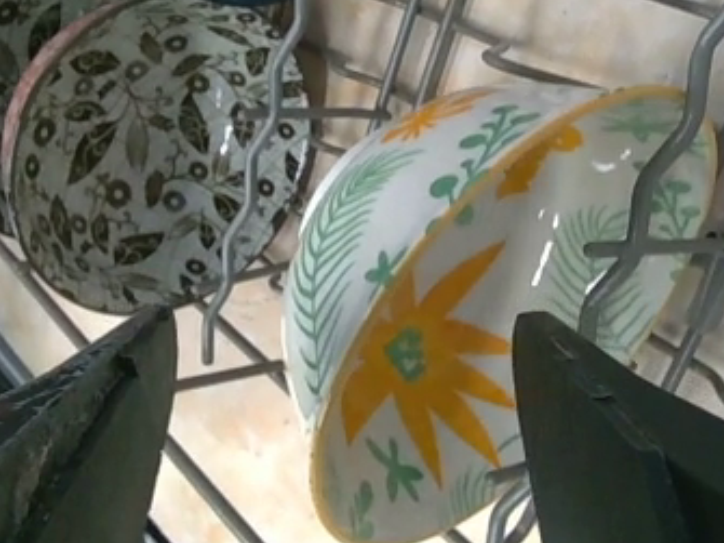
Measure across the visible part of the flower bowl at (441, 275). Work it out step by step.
Physical size ≈ 9.8 cm
Edges: (327, 526), (531, 84)
Apparent size = √((531 - 327)² + (526 - 84)²) = 487 px
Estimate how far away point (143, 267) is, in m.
0.320
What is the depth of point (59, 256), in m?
0.286
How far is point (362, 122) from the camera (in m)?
0.315
